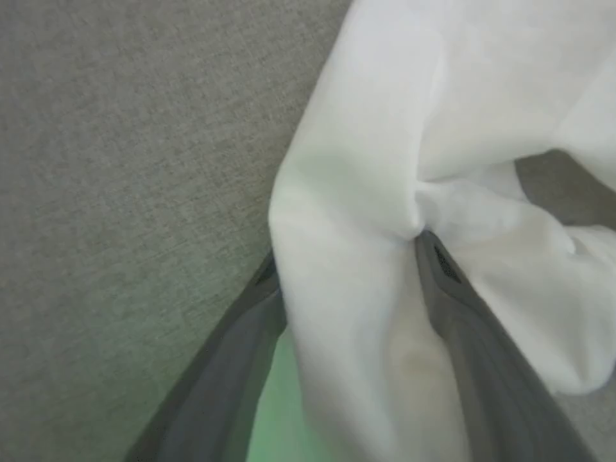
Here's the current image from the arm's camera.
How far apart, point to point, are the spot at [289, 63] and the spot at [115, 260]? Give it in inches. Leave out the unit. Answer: 3.0
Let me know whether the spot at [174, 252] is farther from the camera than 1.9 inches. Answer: Yes
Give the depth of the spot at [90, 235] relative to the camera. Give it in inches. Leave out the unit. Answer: 3.7
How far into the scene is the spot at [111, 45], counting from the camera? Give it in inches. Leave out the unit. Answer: 3.8
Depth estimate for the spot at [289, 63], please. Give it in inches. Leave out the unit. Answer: 3.7
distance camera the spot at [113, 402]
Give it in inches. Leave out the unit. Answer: 3.7
